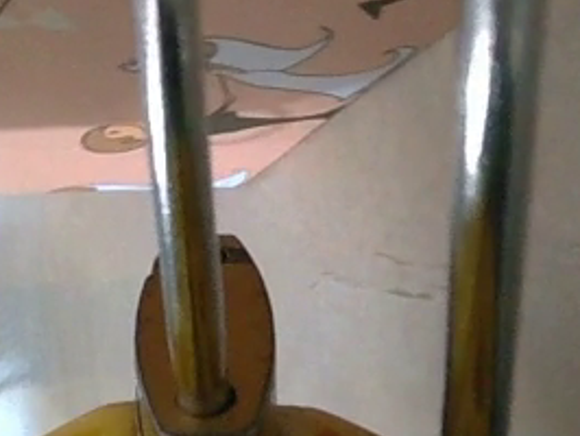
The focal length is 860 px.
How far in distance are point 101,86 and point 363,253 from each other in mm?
48

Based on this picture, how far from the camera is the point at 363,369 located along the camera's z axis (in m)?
0.13

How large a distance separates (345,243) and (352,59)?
0.03 metres

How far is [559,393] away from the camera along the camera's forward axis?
9.8cm

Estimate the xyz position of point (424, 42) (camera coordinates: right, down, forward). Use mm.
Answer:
(17, -23, 112)

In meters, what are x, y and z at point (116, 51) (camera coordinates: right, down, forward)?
(-0.020, -0.019, 0.096)

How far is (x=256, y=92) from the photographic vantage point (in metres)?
0.12

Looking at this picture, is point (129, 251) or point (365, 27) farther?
point (129, 251)

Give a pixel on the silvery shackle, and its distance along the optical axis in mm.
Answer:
[476,46], 51 mm

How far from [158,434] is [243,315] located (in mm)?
15

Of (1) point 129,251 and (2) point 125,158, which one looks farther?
(1) point 129,251

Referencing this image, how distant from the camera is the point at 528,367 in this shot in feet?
0.34

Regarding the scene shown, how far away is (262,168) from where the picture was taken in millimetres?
159

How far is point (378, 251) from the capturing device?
5.03 inches

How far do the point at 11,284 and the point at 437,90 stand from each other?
0.34 metres

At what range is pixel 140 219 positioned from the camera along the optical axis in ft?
0.74

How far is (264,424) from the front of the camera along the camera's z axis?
0.07m
